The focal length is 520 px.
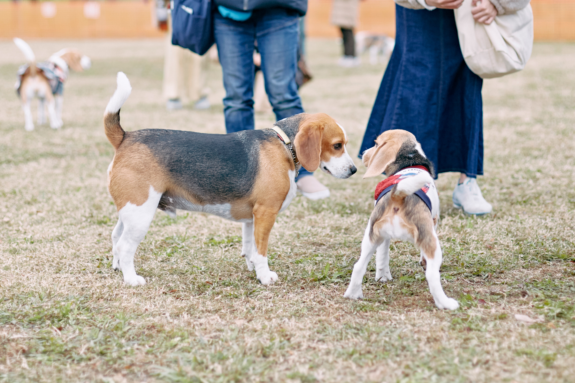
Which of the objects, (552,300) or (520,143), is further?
(520,143)

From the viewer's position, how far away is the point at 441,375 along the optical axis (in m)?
2.07

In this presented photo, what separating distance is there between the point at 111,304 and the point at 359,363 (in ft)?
4.53

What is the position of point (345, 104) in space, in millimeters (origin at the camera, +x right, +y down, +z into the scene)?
(1045, -1572, 9500)

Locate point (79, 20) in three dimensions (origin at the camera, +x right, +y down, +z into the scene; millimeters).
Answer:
(-12468, -10283, 31453)

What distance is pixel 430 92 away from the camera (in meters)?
3.96

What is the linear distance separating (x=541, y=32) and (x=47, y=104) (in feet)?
71.6

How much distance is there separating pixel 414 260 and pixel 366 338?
3.67ft

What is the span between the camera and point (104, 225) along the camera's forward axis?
412 cm

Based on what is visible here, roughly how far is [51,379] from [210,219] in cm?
224

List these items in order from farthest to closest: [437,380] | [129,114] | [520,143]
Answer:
[129,114]
[520,143]
[437,380]

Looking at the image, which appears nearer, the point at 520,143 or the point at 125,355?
the point at 125,355

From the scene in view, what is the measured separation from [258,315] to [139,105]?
25.7 feet

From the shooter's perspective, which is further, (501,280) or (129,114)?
(129,114)

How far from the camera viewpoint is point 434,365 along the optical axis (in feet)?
6.98

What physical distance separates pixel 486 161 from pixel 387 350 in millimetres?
4067

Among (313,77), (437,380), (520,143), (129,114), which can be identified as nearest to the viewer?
(437,380)

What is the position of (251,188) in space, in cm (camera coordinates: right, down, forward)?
(-21, -2, 302)

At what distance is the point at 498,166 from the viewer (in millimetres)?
5531

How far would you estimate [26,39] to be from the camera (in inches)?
1087

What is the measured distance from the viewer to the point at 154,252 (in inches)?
141

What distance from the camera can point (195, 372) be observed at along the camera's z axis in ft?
6.98

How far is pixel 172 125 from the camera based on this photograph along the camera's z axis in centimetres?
774
